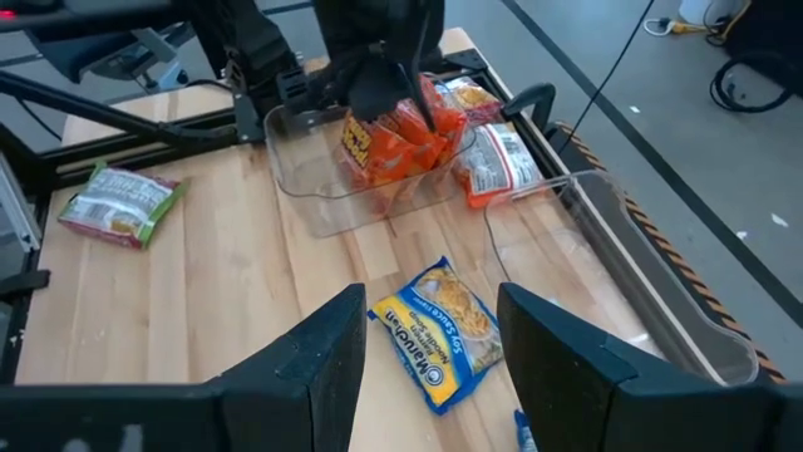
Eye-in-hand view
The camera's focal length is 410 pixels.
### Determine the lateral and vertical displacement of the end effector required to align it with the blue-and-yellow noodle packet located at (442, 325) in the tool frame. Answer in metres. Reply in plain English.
To center the blue-and-yellow noodle packet located at (442, 325) on the tool axis, the gripper moves 0.037 metres to the right and 0.205 metres down.

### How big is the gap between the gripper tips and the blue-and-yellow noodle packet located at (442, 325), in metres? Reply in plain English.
The straight-line distance between the gripper tips and the blue-and-yellow noodle packet located at (442, 325) is 0.357 metres.

